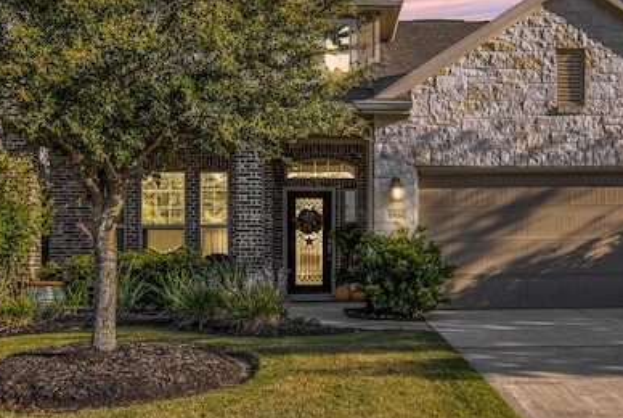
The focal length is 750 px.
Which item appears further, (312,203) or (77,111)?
(312,203)

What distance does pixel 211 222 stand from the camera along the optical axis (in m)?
14.4

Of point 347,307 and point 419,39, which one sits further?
point 419,39

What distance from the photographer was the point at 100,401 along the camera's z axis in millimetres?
6399

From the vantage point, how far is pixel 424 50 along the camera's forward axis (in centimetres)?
1568

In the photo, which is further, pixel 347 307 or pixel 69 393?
pixel 347 307

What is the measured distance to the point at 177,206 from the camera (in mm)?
14519

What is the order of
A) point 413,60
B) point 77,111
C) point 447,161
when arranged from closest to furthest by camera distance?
point 77,111
point 447,161
point 413,60

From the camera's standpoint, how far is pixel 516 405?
6.00m

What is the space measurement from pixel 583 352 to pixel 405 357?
2084mm

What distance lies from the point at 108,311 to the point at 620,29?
952 centimetres

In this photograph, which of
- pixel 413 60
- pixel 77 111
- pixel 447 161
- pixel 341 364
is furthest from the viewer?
pixel 413 60

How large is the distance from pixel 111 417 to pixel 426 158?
25.4 ft

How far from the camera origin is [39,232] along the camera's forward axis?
1167 centimetres

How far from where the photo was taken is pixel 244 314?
988 centimetres

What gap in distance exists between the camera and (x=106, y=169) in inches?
284

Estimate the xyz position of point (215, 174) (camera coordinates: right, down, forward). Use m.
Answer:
(-1.79, -0.66, 14.43)

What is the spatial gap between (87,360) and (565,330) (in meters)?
6.18

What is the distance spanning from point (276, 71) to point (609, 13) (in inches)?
307

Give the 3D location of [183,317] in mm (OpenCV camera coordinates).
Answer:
(-1750, 1496, 10666)

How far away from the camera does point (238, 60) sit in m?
6.66

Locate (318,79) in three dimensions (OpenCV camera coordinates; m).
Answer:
(0.07, -1.26, 7.27)

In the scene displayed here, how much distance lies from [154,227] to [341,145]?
383cm
